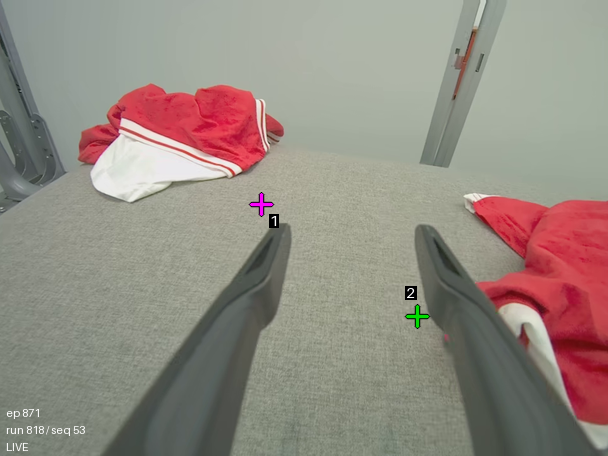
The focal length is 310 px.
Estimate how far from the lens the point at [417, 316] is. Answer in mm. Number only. 212
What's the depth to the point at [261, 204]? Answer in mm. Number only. 311
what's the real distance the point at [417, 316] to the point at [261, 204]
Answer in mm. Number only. 179
